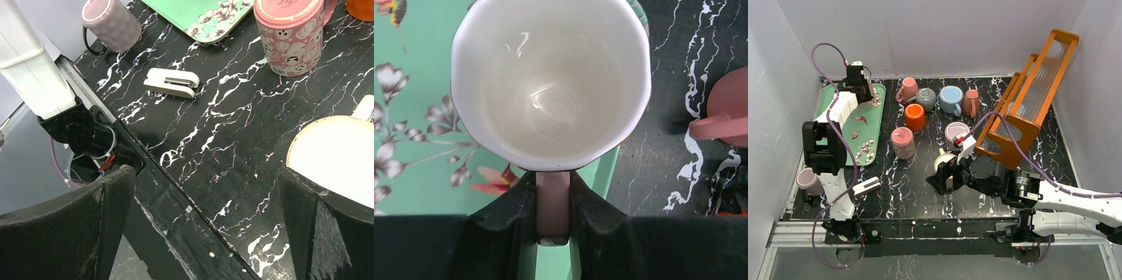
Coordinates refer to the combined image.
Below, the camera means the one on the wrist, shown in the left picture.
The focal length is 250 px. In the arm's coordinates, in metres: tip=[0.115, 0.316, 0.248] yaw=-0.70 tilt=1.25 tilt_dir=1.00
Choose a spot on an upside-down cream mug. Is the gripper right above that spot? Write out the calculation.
Upside-down cream mug: at (344, 160)
Where the gripper would land: (271, 209)
Error right in the image ≈ 0.089 m
Error up in the image ≈ 0.029 m
Image right, in the arm's axes = (cos(yaw), sin(yaw)) = (cos(-0.70), sin(-0.70)) = (0.765, -0.644)
Image up, in the arm's axes = (-sin(yaw), cos(yaw)) = (0.644, 0.765)
Move = error right * image right + error up * image up = 0.089 * (0.765, -0.644) + 0.029 * (0.644, 0.765) = (0.087, -0.035) m
Target = tip + move = (0.115, 0.316) + (0.087, -0.035) = (0.202, 0.281) m
Distance to move = sqrt(0.087^2 + (-0.035)^2) = 0.094 m
Lined up (within 0.02 m)? 0.094 >= 0.02, so no
